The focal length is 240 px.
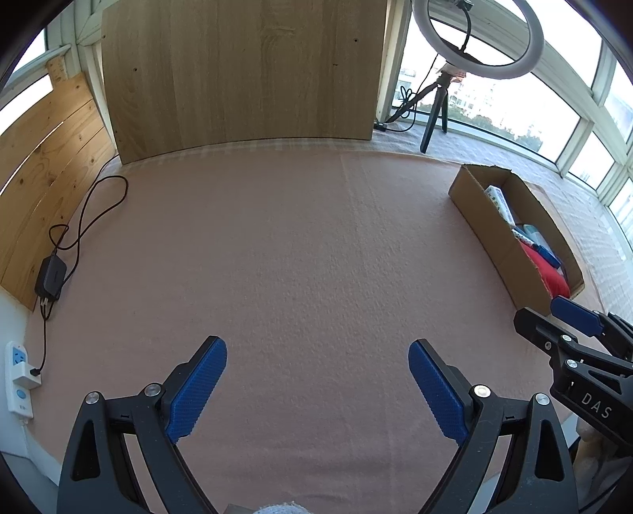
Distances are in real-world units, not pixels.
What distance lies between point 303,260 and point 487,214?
26.7 cm

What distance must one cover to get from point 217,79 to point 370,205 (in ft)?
1.173

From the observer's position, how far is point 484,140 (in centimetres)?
54.5

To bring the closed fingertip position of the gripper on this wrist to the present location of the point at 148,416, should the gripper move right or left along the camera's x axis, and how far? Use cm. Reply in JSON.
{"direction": "left", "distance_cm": 5.2}

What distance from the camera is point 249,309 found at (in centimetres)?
24.1

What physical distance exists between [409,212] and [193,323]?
315 mm

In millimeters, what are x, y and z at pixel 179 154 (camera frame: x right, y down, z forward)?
(-278, -231, 391)

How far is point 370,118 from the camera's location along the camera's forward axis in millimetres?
400

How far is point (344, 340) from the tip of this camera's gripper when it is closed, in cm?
10.9

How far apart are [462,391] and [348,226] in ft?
0.850

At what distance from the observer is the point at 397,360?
22.1 centimetres

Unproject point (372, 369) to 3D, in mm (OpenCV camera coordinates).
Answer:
(52, 95, 216)

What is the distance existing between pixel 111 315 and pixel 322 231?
294mm

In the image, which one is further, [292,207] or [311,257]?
[292,207]

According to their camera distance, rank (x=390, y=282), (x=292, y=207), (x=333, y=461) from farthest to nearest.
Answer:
(x=292, y=207), (x=390, y=282), (x=333, y=461)

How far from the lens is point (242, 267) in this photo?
0.873ft

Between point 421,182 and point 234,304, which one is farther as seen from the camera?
point 421,182

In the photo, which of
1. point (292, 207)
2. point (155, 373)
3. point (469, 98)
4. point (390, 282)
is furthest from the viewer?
point (469, 98)

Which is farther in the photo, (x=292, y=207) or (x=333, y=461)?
(x=292, y=207)

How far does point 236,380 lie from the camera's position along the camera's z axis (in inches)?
7.96

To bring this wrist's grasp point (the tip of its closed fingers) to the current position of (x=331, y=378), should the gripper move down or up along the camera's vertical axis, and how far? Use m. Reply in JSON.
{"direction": "down", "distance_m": 0.066}

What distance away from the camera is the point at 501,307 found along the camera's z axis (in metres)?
0.256

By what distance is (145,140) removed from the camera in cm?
36.0

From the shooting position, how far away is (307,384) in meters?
0.206

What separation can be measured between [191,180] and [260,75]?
224 millimetres

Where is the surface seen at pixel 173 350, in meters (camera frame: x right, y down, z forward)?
(-0.150, 0.083, 0.210)

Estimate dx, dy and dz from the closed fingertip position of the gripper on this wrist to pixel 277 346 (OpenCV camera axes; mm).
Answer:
(-39, 39, 93)
